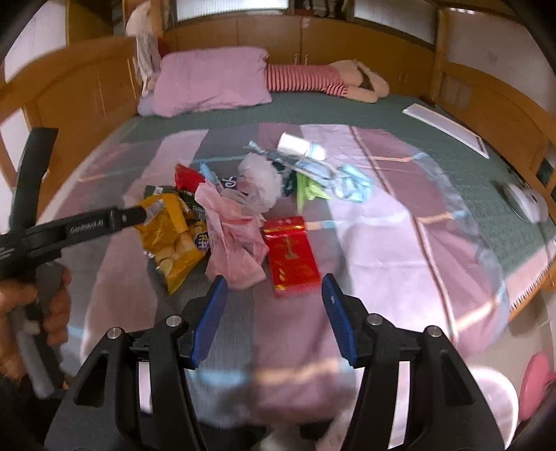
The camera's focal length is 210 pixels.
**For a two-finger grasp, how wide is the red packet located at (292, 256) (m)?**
I'd put it at 0.057 meters.

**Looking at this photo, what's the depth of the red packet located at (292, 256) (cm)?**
About 26.1 centimeters from the camera.

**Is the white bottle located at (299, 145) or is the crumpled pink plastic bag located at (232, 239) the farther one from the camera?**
Farther: the white bottle

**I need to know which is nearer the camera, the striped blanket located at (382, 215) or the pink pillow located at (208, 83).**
The striped blanket, by the look of it.

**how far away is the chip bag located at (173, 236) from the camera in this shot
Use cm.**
24.5 centimeters.

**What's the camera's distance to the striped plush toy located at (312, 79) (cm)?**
Approximately 86.3 centimeters.

